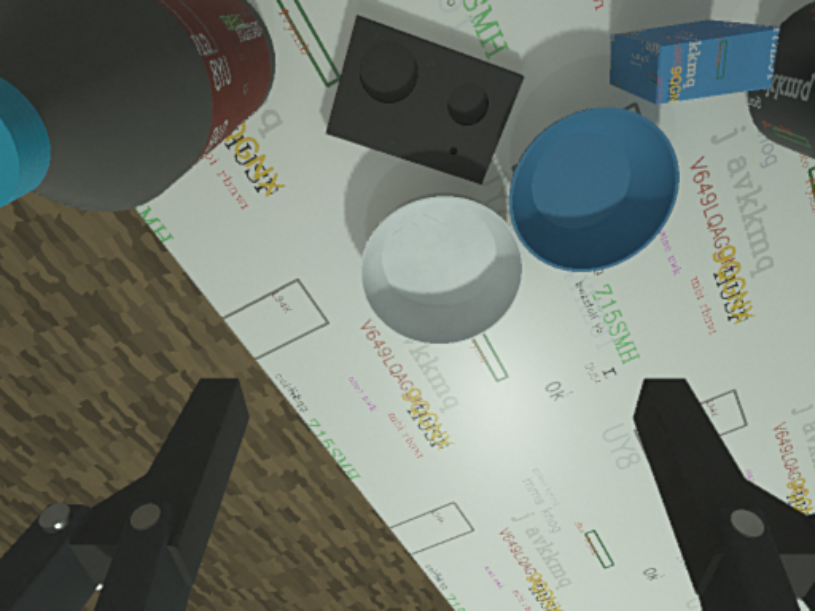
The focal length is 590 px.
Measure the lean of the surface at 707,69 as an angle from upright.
Approx. 90°
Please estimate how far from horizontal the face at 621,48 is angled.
Approx. 90°
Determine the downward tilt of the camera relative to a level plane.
Approx. 62°
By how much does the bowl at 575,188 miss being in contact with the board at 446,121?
Approx. 0.016 m
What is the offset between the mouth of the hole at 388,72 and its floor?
Approx. 0.005 m
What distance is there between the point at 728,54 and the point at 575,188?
Approx. 0.099 m
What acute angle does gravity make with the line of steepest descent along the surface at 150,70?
Approx. 29°
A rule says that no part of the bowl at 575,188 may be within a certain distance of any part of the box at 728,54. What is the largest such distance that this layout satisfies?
Approx. 0.007 m
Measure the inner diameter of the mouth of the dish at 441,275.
Approx. 0.088 m
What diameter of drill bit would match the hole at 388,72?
Approx. 0.029 m
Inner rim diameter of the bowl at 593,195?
Approx. 0.083 m
